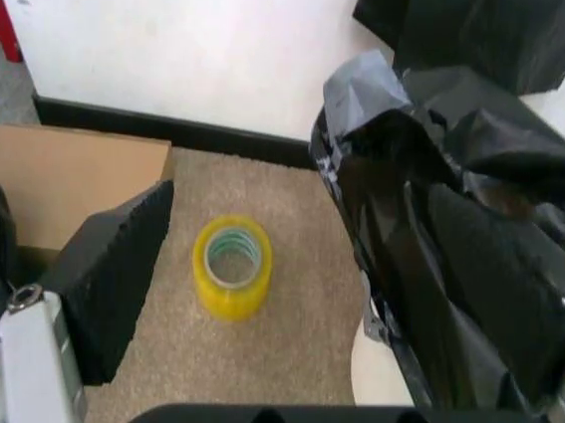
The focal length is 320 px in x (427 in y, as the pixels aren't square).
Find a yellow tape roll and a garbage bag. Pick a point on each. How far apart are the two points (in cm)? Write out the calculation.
Yellow tape roll: pixel (231, 302), depth ≈ 46.6 cm
Garbage bag: pixel (430, 172), depth ≈ 24.7 cm
Difference across the image ≈ 22.3 cm
Depth difference = 46.6 - 24.7 = 21.9 cm
Distance = sqrt(difference across the image^2 + depth difference^2) = sqrt(22.3^2 + 21.9^2) = 31.3 cm
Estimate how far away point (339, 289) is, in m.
0.54
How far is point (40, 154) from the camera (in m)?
0.54
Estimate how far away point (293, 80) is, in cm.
57.4
